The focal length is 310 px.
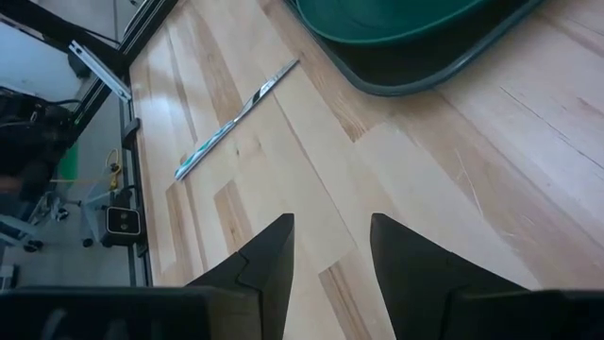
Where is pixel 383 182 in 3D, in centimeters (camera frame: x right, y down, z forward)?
(6.5, 0.9, 24.7)

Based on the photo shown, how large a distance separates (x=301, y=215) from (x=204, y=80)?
0.30m

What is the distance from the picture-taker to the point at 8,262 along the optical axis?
3387mm

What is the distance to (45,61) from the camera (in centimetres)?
368.7

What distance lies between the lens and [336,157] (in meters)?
0.28

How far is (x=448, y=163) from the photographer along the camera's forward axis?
0.22 metres

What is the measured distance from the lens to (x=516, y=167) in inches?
7.67

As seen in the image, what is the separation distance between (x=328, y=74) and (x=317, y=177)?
0.363ft

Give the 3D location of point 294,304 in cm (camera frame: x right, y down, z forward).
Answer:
(-0.7, 11.5, 26.3)

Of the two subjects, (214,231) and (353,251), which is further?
(214,231)

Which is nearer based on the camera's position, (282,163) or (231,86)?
(282,163)

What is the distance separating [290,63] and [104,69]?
492 millimetres

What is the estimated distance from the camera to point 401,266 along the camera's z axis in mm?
79

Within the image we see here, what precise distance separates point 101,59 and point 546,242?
2.622ft

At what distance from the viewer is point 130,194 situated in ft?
1.62

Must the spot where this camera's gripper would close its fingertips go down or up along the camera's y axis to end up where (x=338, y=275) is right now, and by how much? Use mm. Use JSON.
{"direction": "down", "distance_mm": 66}

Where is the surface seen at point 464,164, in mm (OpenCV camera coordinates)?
(114, -5, 214)

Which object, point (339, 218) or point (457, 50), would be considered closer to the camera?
point (457, 50)

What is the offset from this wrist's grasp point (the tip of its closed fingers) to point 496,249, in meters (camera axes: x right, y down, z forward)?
(0.110, 0.031, 0.080)

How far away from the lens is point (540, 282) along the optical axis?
17.3 cm

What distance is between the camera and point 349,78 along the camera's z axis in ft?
0.92

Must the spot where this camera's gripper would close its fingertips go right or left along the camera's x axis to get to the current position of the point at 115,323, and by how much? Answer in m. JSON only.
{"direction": "left", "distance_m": 0.033}

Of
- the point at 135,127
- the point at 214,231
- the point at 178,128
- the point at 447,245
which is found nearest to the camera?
the point at 447,245

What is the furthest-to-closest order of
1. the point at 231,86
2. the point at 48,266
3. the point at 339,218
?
the point at 48,266 > the point at 231,86 > the point at 339,218

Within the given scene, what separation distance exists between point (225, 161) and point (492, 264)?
295mm

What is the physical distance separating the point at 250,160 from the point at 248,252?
284mm

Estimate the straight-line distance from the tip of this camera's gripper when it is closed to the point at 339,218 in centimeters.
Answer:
15.5
